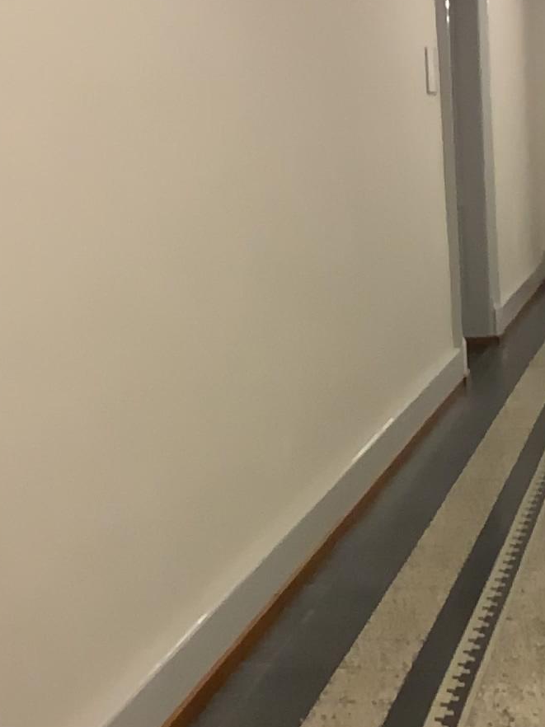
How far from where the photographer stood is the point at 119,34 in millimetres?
3088

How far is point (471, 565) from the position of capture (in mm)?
4222

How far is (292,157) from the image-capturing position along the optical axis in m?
4.33

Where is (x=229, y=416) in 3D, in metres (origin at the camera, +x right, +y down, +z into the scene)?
(-0.12, 0.15, 3.77)

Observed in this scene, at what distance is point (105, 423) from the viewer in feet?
9.88

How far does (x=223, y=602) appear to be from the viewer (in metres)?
3.64

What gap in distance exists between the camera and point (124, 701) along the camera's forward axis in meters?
3.06

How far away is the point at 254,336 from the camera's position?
398 centimetres

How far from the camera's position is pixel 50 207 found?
278cm

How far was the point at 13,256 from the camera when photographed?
2.63 meters

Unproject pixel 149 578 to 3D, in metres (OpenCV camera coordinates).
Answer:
(-0.30, 0.53, 3.25)
